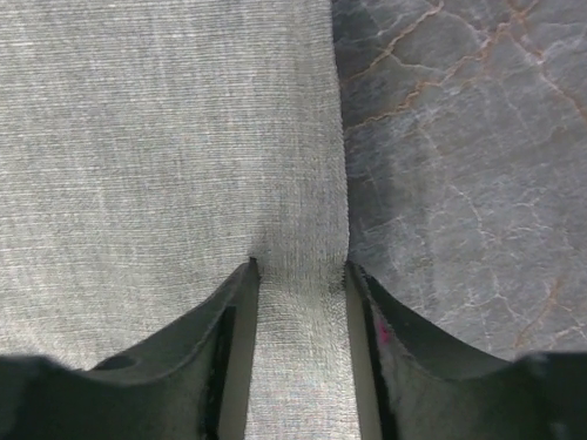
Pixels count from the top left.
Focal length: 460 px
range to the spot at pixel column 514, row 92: 13 cm
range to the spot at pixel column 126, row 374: 7 cm
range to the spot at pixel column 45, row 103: 13 cm
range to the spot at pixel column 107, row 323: 16 cm
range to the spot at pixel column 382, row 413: 8 cm
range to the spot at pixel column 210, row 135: 14 cm
